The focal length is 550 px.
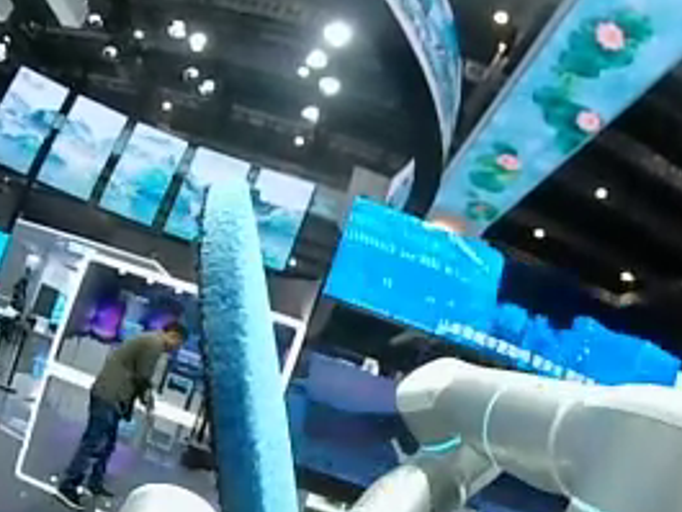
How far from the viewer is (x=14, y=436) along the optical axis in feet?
13.368

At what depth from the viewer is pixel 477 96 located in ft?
16.838

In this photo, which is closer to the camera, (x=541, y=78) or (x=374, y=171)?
(x=541, y=78)

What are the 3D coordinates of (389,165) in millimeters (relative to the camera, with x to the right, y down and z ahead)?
(628, -1184, 7017)

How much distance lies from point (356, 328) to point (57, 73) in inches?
250.62

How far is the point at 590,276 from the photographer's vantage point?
23.557ft

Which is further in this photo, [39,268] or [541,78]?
[39,268]

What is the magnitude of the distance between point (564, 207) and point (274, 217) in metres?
3.617

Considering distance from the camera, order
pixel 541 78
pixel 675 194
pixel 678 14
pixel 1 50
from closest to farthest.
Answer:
pixel 678 14 < pixel 541 78 < pixel 675 194 < pixel 1 50

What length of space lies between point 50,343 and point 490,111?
5.227m

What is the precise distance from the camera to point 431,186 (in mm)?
6045

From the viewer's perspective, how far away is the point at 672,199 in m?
5.410

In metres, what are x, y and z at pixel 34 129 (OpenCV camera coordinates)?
(-3.945, -1.892, 6.320)

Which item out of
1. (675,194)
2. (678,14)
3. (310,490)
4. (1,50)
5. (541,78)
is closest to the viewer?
(310,490)

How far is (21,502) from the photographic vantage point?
2875mm

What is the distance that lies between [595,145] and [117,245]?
5690 millimetres

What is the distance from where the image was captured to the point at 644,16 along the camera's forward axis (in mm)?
2919

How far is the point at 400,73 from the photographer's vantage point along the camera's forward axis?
5291 millimetres

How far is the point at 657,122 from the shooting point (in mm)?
4632

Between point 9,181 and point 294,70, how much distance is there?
394.9 cm

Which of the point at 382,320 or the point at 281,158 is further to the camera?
the point at 281,158

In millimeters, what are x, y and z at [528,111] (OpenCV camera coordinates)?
(1565, -1283, 4343)

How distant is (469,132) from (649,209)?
2.474 m
